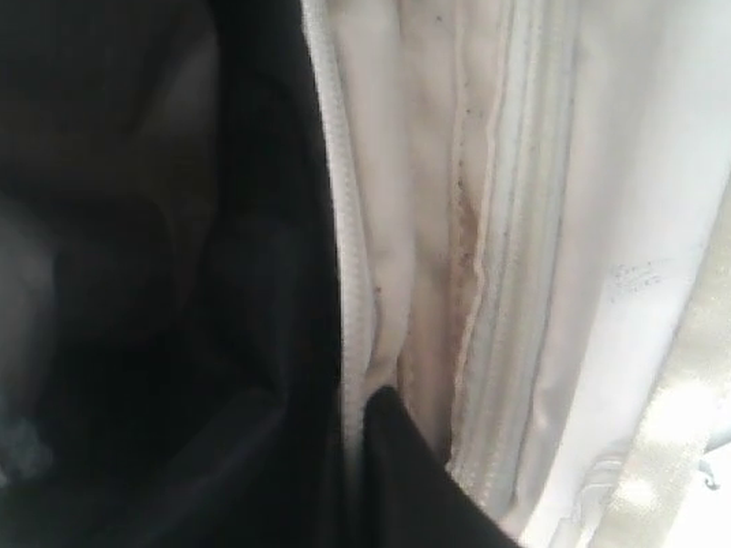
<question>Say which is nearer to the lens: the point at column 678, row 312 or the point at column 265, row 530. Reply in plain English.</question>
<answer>The point at column 265, row 530, I think.</answer>
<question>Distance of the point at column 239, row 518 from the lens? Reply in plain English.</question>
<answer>It's about 77 millimeters away.</answer>
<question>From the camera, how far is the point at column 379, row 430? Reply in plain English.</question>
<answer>Estimated at 98 millimeters.</answer>
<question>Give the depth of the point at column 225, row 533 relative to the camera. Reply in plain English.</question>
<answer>I'd estimate 74 millimeters.</answer>
